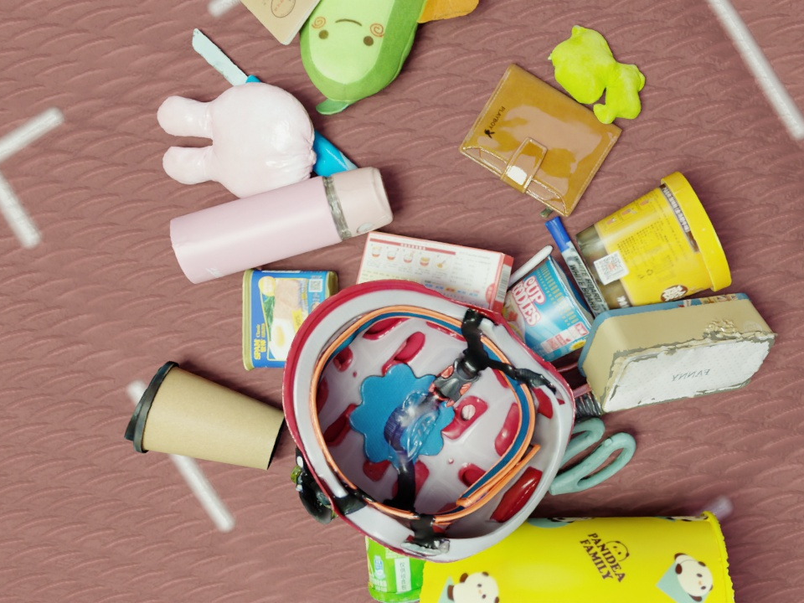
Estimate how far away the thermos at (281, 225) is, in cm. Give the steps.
Edge pixels: (174, 255), (386, 193)
Physical span across the line of sight ≈ 21.2 cm
Apparent span = √((386 - 174)² + (255 - 193)²) = 221 px
Focal length ≈ 770 px
Depth = focal length × physical span / apparent span = 770 × 21.2 / 221 = 73.9 cm
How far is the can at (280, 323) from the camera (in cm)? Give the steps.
Edge pixels: (280, 270), (280, 368)
Physical span across the line of sight ≈ 9.7 cm
Apparent span = 368 - 270 = 98 px
Depth = focal length × physical span / apparent span = 770 × 9.7 / 98 = 76.2 cm
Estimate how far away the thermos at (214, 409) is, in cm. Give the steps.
Edge pixels: (138, 400), (272, 460)
Physical span across the line of sight ≈ 14.5 cm
Apparent span = √((272 - 138)² + (460 - 400)²) = 147 px
Depth = focal length × physical span / apparent span = 770 × 14.5 / 147 = 76.0 cm
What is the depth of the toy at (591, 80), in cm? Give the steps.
Edge pixels: (560, 42), (639, 114)
Physical span across the line of sight ≈ 10.5 cm
Apparent span = √((639 - 560)² + (114 - 42)²) = 107 px
Depth = focal length × physical span / apparent span = 770 × 10.5 / 107 = 75.6 cm
